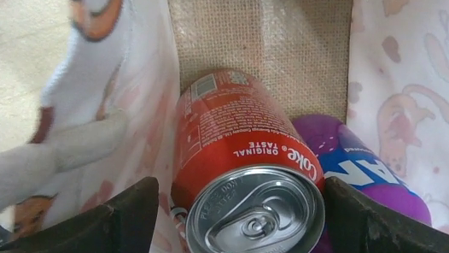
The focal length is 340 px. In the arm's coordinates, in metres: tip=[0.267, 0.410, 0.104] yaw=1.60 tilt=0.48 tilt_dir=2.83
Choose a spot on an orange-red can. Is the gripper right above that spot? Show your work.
Orange-red can: at (249, 179)
Where the gripper would land: (240, 181)
Gap right in the image ≈ -0.002 m
Gap up in the image ≈ 0.017 m
Image right, in the arm's axes = (cos(yaw), sin(yaw)) = (cos(1.60), sin(1.60)) = (-0.029, 1.000)
Image up, in the arm's axes = (-sin(yaw), cos(yaw)) = (-1.000, -0.029)
Move = gap right × image right + gap up × image up = -0.002 × (-0.029, 1.000) + 0.017 × (-1.000, -0.029) = (-0.017, -0.002) m
Goal = tip + move = (0.267, 0.410) + (-0.017, -0.002) = (0.250, 0.408) m
Length of the move = √((-0.017)² + (-0.002)²) = 0.017 m
Lined up (within 0.02 m)? 0.017 < 0.02, so yes
